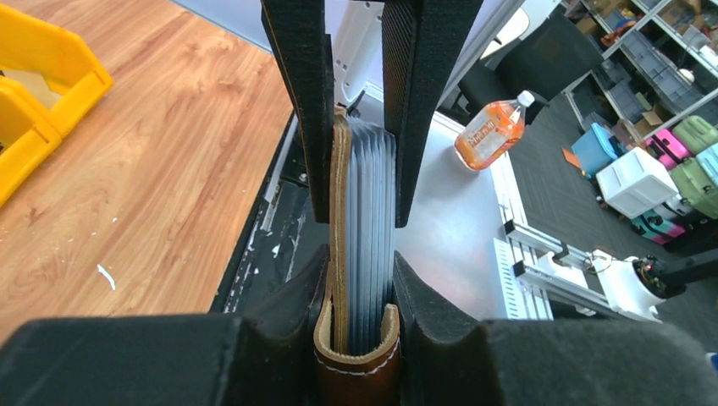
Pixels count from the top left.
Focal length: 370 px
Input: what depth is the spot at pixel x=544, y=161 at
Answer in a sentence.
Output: The spot at pixel x=544, y=161 has a depth from the camera of 10.8 ft.
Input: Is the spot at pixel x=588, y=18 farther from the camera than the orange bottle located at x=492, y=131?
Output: Yes
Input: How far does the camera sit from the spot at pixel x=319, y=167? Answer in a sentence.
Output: The distance between the lens and the spot at pixel x=319, y=167 is 0.3 ft.
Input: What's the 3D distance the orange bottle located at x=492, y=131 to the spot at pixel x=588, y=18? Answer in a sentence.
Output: The orange bottle located at x=492, y=131 and the spot at pixel x=588, y=18 are 17.9 ft apart.
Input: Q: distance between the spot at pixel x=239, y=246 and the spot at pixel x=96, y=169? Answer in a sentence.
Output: A string stretched from the spot at pixel x=239, y=246 to the spot at pixel x=96, y=169 would measure 0.6 ft.
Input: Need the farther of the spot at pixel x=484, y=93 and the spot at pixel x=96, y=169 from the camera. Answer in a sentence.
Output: Between the spot at pixel x=484, y=93 and the spot at pixel x=96, y=169, the more distant from the lens is the spot at pixel x=484, y=93.
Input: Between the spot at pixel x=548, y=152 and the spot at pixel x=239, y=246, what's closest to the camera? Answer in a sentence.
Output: In the depth comparison of the spot at pixel x=548, y=152 and the spot at pixel x=239, y=246, the closer one is the spot at pixel x=239, y=246.
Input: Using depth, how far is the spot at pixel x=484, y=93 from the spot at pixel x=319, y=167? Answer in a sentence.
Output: The real-world distance between the spot at pixel x=484, y=93 and the spot at pixel x=319, y=167 is approximately 7.9 ft.
